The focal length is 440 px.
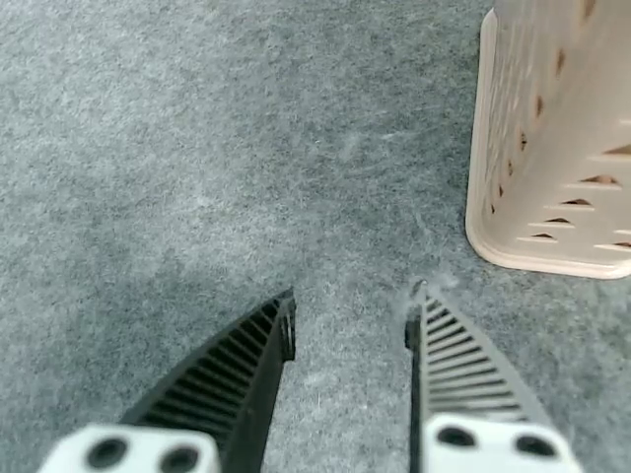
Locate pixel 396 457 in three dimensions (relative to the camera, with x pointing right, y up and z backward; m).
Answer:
(0.032, -0.085, -0.171)

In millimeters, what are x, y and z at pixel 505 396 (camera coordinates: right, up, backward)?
(36, -30, -85)

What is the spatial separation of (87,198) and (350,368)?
16.4 centimetres

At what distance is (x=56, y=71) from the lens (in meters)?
0.274

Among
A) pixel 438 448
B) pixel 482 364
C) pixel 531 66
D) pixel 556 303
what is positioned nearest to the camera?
pixel 438 448

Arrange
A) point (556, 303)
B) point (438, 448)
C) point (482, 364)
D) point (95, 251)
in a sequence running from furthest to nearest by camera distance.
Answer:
1. point (95, 251)
2. point (556, 303)
3. point (482, 364)
4. point (438, 448)

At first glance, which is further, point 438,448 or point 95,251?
point 95,251

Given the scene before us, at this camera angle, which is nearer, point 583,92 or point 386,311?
point 583,92

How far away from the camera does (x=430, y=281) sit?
19.1cm

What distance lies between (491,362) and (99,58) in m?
0.278

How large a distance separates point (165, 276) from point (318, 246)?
7.6cm

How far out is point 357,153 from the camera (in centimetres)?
21.8

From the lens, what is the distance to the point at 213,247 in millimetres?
215

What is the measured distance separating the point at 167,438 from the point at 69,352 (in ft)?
0.535

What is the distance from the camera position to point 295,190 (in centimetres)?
21.7

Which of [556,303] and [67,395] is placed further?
[67,395]

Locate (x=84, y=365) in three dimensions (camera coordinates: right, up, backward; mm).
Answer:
(-106, -60, -206)

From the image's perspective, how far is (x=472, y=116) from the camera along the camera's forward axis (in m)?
0.214

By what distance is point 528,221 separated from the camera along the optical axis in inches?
5.88

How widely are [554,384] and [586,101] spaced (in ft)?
0.392

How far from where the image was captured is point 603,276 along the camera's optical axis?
0.587ft

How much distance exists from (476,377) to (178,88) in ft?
0.740

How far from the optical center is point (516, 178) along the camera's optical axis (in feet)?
0.438
